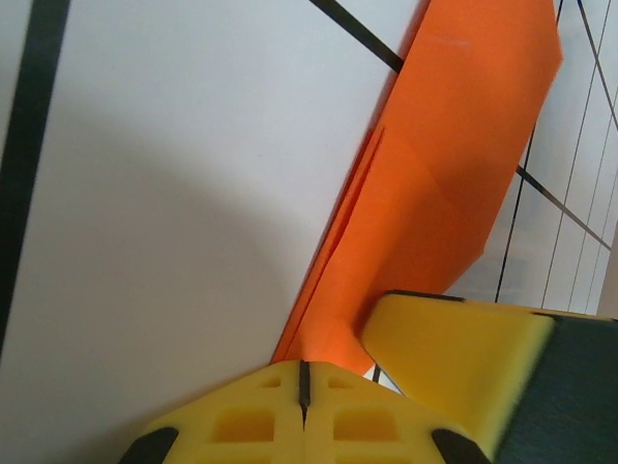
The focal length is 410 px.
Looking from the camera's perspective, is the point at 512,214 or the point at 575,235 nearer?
the point at 512,214

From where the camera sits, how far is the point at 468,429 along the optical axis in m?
0.083

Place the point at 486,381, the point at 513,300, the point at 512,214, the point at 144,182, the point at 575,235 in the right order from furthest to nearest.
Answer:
the point at 575,235 → the point at 513,300 → the point at 512,214 → the point at 486,381 → the point at 144,182

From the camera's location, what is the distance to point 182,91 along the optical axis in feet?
0.211

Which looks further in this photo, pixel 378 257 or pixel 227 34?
pixel 378 257

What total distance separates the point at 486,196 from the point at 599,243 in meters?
0.340

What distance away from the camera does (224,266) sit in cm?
7.6

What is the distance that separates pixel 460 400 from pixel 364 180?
54mm

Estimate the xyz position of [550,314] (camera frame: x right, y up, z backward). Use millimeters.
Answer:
(51, -18, -88)

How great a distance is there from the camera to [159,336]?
0.068 meters

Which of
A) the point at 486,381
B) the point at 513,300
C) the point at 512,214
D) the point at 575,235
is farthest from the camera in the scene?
the point at 575,235

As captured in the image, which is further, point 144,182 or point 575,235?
point 575,235

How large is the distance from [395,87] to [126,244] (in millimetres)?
77

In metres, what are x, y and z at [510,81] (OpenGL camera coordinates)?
(0.079, 0.059, -0.162)

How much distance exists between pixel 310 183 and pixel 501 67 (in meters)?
0.108

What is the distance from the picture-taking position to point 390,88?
4.18 inches

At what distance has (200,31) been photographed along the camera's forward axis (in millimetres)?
65

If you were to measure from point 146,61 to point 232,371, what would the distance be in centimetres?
5.8

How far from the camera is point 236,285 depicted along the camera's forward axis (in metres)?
0.079

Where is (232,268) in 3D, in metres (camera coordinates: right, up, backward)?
(-0.015, -0.007, -0.078)

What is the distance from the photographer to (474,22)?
13.2cm

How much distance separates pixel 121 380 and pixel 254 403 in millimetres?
23

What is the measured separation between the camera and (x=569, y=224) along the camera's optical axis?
11.72 inches
